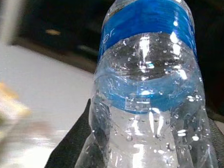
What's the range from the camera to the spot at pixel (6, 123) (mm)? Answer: about 305 millimetres
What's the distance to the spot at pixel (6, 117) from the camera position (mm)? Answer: about 314 millimetres
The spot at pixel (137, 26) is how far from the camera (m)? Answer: about 0.079 metres
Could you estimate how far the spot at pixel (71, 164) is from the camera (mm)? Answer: about 63 millimetres
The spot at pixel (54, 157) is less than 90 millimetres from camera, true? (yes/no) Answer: yes
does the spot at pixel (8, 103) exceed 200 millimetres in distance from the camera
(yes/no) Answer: yes
